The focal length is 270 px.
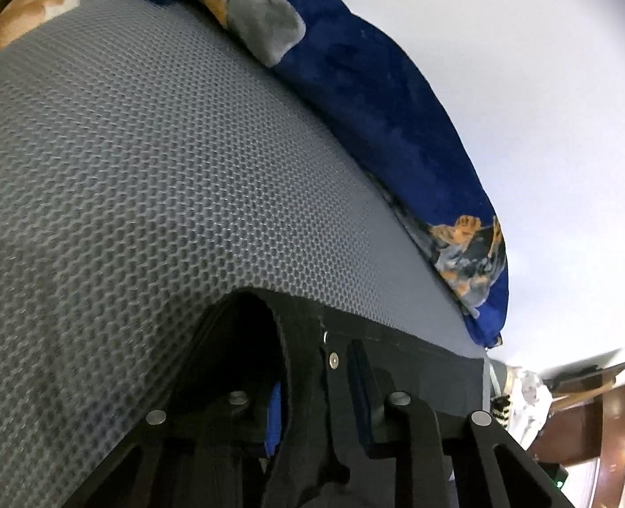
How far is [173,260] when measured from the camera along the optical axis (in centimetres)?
12.9

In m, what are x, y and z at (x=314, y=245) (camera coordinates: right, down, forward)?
(0.002, -0.006, 0.216)

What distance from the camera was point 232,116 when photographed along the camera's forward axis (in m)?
0.181

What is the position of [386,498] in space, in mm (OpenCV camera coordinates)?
(74, 239, 182)

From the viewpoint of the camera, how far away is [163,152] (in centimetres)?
13.5

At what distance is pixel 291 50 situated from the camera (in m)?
0.181

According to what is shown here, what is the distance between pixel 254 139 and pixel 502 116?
0.324 m

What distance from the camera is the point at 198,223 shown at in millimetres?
145

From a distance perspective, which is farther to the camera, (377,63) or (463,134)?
(463,134)

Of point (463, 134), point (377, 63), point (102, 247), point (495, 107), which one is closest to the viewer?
point (102, 247)

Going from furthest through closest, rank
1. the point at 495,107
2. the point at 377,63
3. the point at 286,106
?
the point at 495,107
the point at 286,106
the point at 377,63

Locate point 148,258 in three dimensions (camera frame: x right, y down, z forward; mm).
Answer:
(-82, 1, 119)

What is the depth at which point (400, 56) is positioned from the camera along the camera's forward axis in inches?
7.74

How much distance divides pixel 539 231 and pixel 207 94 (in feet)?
1.876

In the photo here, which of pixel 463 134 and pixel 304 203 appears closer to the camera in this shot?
pixel 304 203

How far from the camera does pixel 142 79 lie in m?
0.127

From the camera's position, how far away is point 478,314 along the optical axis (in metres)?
0.472

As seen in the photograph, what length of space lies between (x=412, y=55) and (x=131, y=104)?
0.294 meters

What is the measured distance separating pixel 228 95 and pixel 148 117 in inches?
2.90

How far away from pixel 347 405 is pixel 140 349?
157 mm

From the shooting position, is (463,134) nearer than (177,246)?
No

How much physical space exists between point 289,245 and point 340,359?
9.6 centimetres

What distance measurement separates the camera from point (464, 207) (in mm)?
313
